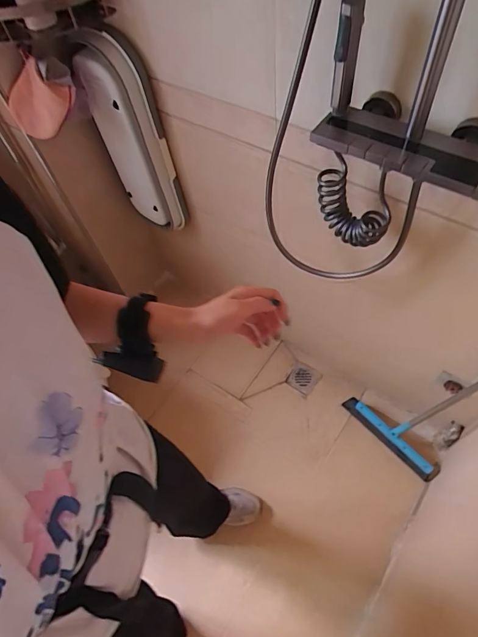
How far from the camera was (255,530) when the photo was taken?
48.96 inches

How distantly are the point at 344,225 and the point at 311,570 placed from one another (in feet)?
3.255

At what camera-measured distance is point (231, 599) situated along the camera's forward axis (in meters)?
1.147

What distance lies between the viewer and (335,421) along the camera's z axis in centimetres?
137.8

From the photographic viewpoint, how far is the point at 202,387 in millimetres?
1480

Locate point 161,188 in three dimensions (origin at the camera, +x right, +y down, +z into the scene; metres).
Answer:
(-0.210, -0.354, 1.106)

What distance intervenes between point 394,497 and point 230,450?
530 mm

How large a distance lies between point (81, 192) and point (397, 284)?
912mm

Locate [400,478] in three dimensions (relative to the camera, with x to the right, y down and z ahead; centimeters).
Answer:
(50.1, 49.7, 126.3)

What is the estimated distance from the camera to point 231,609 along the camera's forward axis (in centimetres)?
113.4

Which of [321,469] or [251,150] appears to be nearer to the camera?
[251,150]

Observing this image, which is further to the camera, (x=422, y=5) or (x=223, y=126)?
(x=223, y=126)

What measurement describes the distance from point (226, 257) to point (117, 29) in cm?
63.1

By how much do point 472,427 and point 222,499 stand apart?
76.8 cm

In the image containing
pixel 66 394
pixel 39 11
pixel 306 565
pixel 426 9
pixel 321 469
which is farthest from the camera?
pixel 321 469

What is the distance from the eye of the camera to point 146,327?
0.462m

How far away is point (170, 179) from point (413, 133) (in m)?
0.669

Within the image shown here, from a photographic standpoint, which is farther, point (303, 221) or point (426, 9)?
point (303, 221)

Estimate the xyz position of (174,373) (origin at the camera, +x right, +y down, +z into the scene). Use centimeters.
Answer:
(-23.7, 20.1, 148.2)

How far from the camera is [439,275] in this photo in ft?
2.763

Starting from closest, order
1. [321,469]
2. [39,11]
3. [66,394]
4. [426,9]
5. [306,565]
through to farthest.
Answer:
1. [66,394]
2. [426,9]
3. [39,11]
4. [306,565]
5. [321,469]

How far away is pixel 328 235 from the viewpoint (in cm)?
94.8

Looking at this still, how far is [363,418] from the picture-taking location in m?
1.325
